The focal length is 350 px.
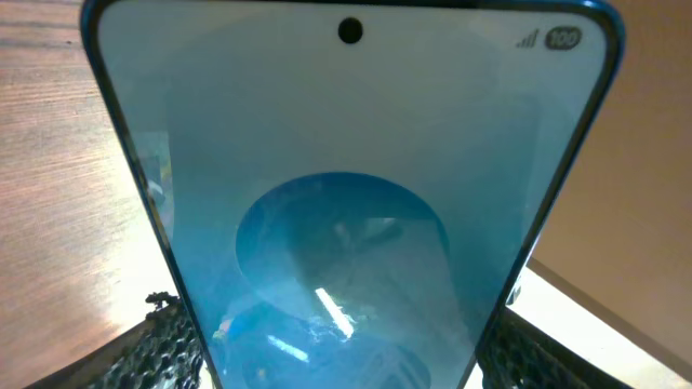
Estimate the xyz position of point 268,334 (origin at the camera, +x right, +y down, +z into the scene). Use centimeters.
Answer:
(-2.0, 3.6, 9.0)

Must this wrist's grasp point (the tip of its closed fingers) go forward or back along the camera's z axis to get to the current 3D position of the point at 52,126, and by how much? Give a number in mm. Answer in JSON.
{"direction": "forward", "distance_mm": 102}

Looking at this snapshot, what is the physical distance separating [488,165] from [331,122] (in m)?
0.031

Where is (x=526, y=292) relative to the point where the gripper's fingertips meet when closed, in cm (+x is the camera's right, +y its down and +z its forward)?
(44.3, 20.6, 76.7)

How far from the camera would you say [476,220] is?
0.240 ft

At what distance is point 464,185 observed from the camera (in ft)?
0.226

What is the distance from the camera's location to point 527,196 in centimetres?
6.9

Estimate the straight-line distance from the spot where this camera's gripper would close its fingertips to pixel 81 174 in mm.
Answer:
219

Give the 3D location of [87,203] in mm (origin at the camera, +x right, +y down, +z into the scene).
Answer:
(-178, 6, 238)

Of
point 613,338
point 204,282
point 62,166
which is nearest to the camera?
point 204,282

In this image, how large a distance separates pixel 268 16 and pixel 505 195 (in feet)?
0.177

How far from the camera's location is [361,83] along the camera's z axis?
0.059 metres

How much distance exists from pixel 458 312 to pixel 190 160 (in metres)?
0.070

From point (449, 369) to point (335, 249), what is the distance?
50 mm

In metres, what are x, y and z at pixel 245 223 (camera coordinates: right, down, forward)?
(-0.021, 0.006, 0.074)

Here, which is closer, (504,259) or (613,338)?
(504,259)

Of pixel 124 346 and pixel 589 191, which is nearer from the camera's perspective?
pixel 124 346

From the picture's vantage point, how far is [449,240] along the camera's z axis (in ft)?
0.249

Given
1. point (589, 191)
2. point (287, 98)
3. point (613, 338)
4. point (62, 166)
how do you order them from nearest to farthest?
1. point (287, 98)
2. point (62, 166)
3. point (589, 191)
4. point (613, 338)

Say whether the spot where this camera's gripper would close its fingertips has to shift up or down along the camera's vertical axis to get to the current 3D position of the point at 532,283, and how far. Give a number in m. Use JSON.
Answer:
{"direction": "down", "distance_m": 0.180}

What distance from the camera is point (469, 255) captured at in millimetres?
78

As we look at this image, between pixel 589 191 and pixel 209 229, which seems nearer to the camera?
pixel 209 229

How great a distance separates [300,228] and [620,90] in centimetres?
80.3

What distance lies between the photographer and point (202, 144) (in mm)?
65

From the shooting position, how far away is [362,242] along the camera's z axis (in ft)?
0.251

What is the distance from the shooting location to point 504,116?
6.2 cm

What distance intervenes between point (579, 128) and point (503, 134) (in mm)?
13
